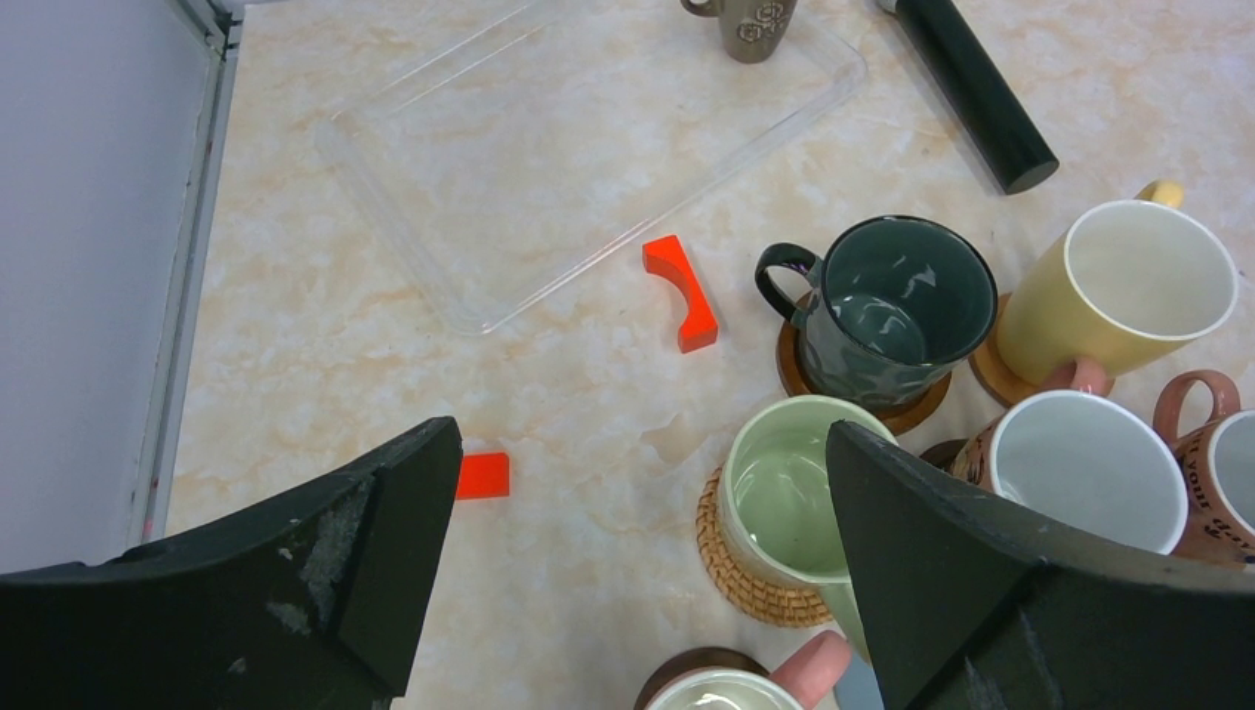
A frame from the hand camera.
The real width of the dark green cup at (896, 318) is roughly 105 mm.
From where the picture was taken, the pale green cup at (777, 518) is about 371 mm away.
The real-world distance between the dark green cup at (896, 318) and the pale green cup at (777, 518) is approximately 151 mm.
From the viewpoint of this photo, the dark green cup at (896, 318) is 411 mm away.
